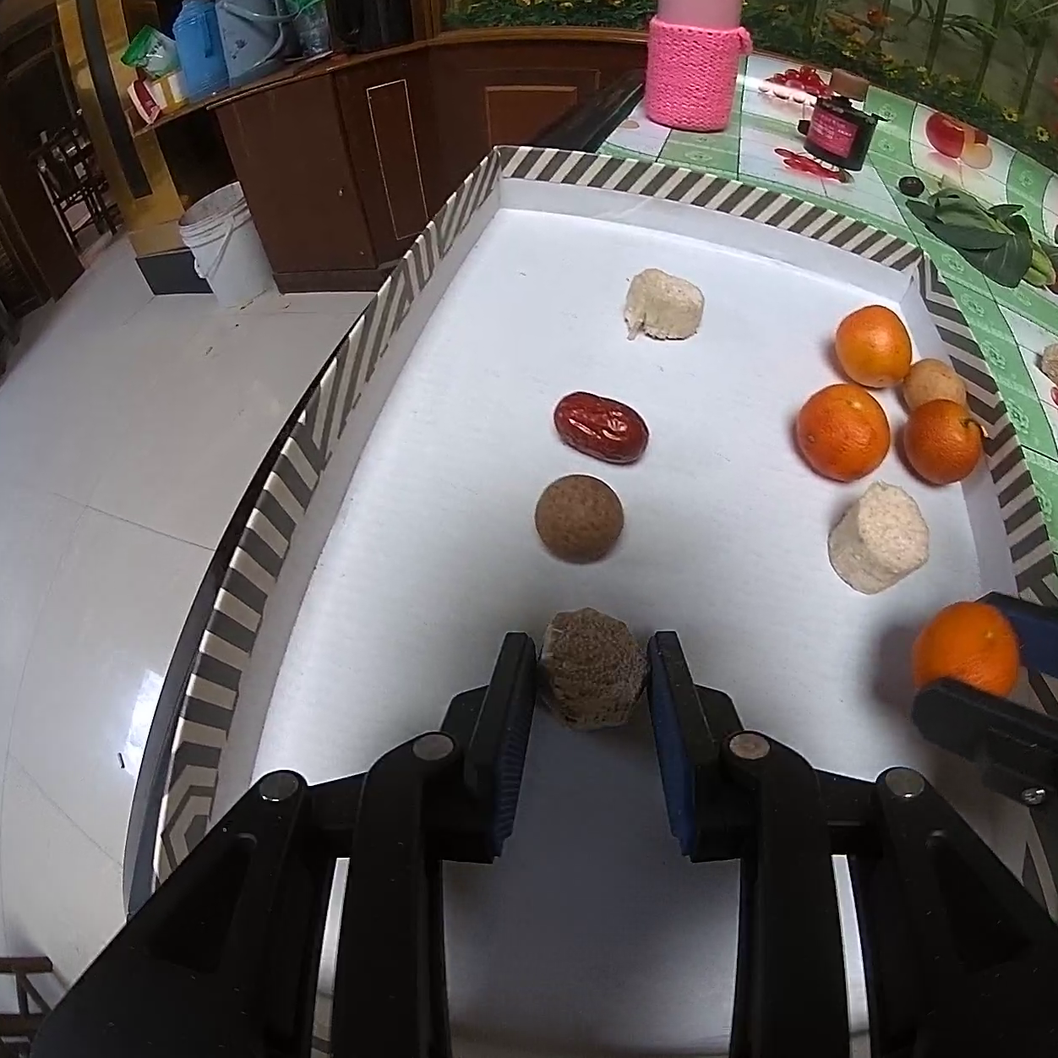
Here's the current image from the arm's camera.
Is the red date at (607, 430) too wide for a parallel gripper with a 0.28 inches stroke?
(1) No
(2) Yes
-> (2) Yes
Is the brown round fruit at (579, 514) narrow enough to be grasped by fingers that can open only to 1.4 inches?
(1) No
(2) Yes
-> (2) Yes
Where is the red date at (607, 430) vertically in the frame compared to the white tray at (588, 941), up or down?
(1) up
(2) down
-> (1) up
